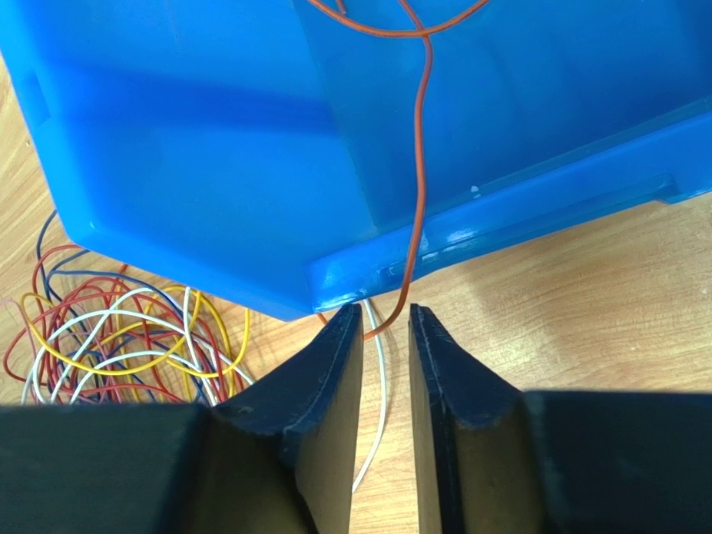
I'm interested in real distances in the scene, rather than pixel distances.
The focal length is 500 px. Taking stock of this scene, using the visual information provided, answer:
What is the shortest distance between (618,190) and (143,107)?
11.2 centimetres

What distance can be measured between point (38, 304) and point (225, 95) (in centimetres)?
26.1

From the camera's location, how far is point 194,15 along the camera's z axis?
0.145 metres

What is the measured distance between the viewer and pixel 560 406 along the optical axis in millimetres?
33

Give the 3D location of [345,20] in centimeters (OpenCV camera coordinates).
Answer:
(-0.4, -9.1, 18.1)

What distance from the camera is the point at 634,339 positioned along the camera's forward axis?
157mm

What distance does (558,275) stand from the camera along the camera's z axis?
166 millimetres

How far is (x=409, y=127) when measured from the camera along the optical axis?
7.14 inches

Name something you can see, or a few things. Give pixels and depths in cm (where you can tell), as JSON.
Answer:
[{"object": "blue bin", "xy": [188, 138], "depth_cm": 13.0}, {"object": "orange cable", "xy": [420, 161]}]

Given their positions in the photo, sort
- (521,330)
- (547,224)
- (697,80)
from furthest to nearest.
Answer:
(521,330) → (697,80) → (547,224)

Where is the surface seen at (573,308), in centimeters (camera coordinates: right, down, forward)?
(7.5, 1.4, 16.5)

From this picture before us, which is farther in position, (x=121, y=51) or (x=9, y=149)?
(x=9, y=149)

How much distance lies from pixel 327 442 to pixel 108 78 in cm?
9.8

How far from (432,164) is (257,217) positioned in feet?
0.233

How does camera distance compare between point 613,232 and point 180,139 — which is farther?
point 613,232

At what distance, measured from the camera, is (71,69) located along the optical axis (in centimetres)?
11.0

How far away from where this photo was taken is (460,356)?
101 mm

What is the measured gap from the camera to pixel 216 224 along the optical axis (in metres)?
0.130
